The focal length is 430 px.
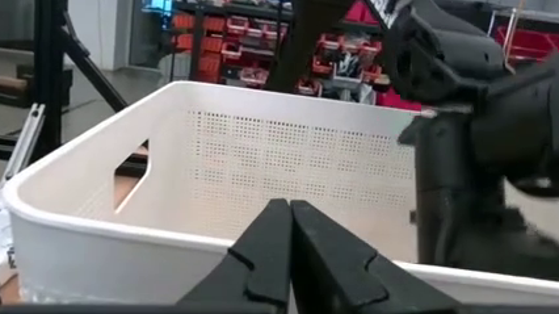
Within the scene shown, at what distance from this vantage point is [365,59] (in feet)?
7.792

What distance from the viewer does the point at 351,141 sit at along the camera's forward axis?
1.287 feet

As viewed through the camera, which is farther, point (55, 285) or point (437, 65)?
point (437, 65)

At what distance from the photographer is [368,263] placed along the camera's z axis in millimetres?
71

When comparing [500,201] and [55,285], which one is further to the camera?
[500,201]

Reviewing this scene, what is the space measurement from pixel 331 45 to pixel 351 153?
6.814 feet

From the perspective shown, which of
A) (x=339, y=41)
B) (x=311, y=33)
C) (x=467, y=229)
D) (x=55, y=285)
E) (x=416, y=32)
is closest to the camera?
(x=55, y=285)

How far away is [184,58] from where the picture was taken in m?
2.576

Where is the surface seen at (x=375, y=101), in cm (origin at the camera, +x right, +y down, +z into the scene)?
(55.0, -32.0, 249.6)

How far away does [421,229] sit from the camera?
0.982 ft

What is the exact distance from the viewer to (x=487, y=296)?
0.126 m

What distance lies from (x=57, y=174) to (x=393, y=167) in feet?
1.021

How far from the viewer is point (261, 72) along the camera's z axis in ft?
8.029

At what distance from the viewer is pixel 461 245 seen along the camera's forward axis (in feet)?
0.893

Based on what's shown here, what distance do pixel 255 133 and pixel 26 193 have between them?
267mm

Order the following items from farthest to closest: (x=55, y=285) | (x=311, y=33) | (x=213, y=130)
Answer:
1. (x=311, y=33)
2. (x=213, y=130)
3. (x=55, y=285)

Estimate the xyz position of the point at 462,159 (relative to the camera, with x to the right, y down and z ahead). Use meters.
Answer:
(0.120, 0.001, 0.290)

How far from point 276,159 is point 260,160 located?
0.014 metres

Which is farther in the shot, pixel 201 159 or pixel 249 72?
pixel 249 72

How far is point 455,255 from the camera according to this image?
0.892 ft

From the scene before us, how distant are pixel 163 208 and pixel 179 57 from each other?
7.936ft

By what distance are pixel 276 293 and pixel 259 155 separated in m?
0.330

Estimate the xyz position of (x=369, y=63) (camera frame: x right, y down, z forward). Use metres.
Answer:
(0.493, -0.519, 2.388)
